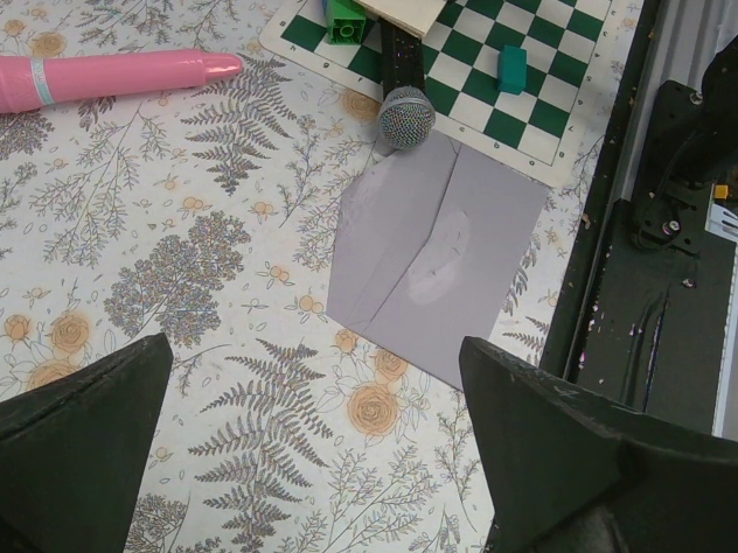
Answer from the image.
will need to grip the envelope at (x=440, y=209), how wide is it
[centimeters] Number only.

16.1

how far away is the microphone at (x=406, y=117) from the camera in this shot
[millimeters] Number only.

433

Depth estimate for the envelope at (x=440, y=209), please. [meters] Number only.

0.454

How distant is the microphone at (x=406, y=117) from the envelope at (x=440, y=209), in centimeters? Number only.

8.6

